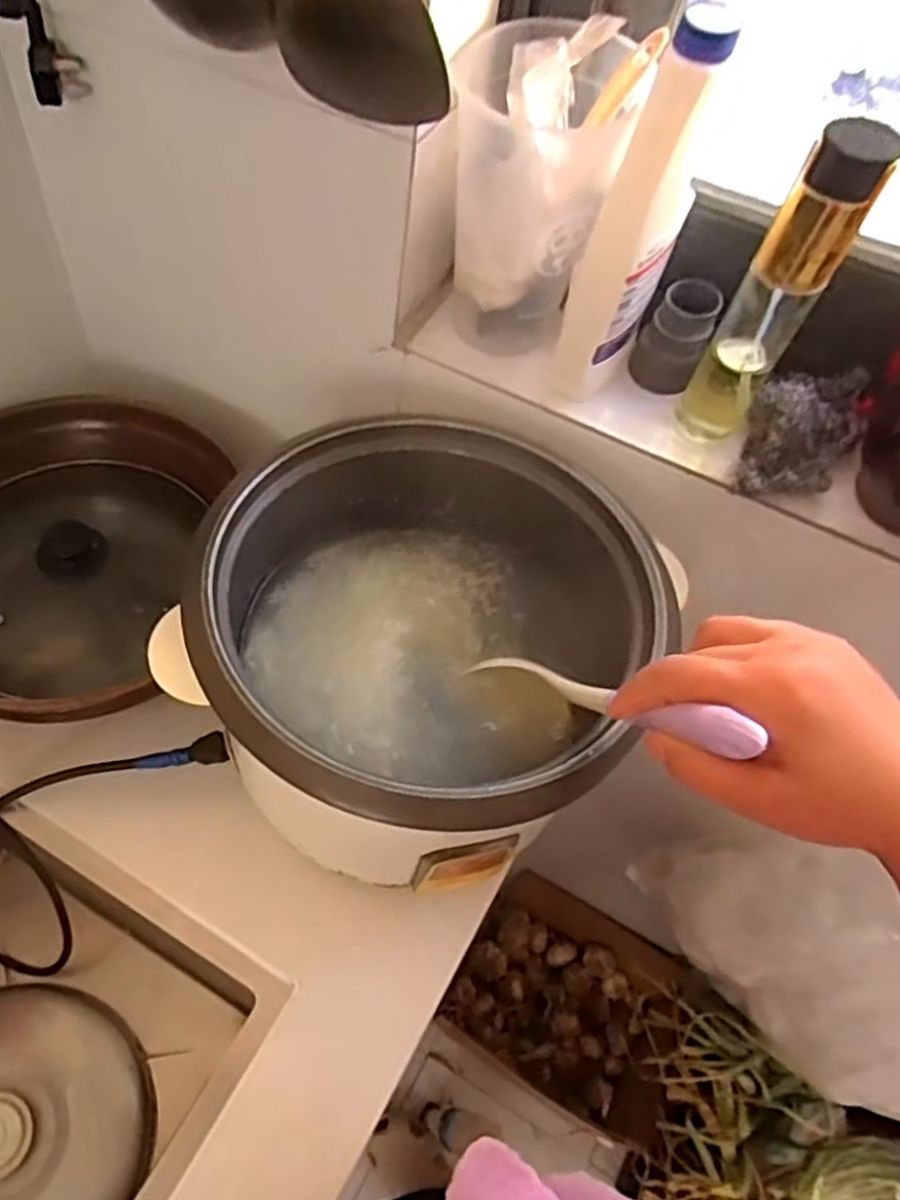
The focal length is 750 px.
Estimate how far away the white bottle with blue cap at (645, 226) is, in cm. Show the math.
Opposite edges: (727, 5), (568, 398)
Actual size ≈ 25.7 cm
Size in the image = √((727 − 568)² + (398 − 5)²) = 424 px
Distance from the camera = focal length × actual size / size in the image = 750 × 25.7 / 424 = 45.5 cm
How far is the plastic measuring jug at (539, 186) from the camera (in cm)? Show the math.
Opposite edges: (576, 21), (470, 303)
Actual size ≈ 20.0 cm
Size in the image = √((576 − 470)² + (303 − 21)²) = 301 px
Distance from the camera = focal length × actual size / size in the image = 750 × 20.0 / 301 = 49.8 cm
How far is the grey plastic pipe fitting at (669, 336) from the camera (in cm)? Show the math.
Opposite edges: (704, 279), (648, 392)
Actual size ≈ 8.7 cm
Size in the image = √((704 − 648)² + (392 − 279)²) = 126 px
Distance from the camera = focal length × actual size / size in the image = 750 × 8.7 / 126 = 51.8 cm
